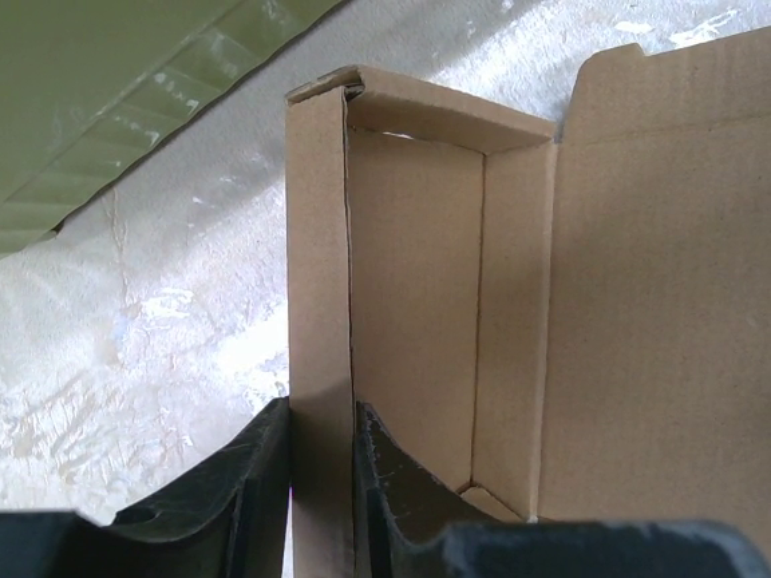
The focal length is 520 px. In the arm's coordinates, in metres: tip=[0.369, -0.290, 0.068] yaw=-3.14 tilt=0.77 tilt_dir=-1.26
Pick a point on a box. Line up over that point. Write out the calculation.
Box: pixel (546, 308)
Where the gripper would land: (322, 411)
Gap right in the image ≈ 0.062 m
Gap up in the image ≈ 0.029 m
Image right, in the arm's axes = (cos(yaw), sin(yaw)) = (cos(-3.14), sin(-3.14)) = (-1.000, -0.002)
Image up, in the arm's axes = (-sin(yaw), cos(yaw)) = (0.002, -1.000)
Move = gap right × image right + gap up × image up = 0.062 × (-1.000, -0.002) + 0.029 × (0.002, -1.000) = (-0.062, -0.029) m
New position = tip + move = (0.369, -0.290) + (-0.062, -0.029) = (0.307, -0.319) m
Distance to move = √((-0.062)² + (-0.029)²) = 0.068 m
Lined up before the move (within 0.02 m)? 0.068 ≥ 0.02, so no
